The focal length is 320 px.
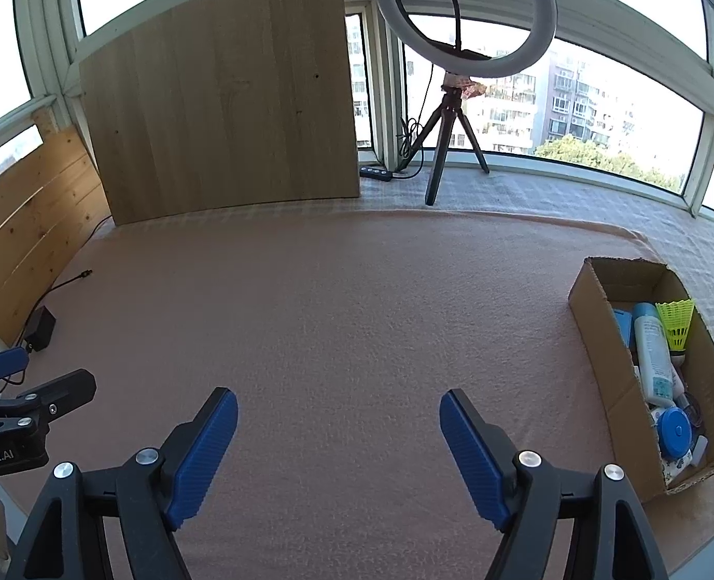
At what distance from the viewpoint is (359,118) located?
571 mm

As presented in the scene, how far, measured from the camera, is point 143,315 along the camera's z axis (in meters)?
0.36

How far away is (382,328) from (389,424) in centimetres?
10.2

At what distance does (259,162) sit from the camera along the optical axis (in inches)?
19.28

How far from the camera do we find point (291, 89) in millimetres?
418

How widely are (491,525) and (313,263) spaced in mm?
345

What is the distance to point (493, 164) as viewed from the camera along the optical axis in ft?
1.89

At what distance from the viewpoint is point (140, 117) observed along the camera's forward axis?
0.43 m

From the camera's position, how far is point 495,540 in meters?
0.17

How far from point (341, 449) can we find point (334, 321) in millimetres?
136

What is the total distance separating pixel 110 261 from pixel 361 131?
552mm

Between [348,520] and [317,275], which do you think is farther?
[317,275]

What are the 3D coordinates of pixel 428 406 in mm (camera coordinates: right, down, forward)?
(62, 99, 258)

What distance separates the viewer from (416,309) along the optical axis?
0.34 meters

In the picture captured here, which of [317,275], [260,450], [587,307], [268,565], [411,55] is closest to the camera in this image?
[268,565]

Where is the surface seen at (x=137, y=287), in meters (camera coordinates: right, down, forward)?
(-0.331, -0.008, 0.404)

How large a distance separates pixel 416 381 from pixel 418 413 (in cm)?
3.2

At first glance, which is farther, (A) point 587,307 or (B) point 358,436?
(A) point 587,307

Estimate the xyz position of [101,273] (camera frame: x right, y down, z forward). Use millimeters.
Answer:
(-459, -37, 445)

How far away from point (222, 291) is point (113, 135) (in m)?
0.45

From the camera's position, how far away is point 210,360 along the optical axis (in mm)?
305

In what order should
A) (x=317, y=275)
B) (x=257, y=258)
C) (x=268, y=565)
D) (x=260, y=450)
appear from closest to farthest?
(x=268, y=565) < (x=260, y=450) < (x=317, y=275) < (x=257, y=258)

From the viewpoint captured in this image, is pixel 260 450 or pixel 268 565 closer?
pixel 268 565
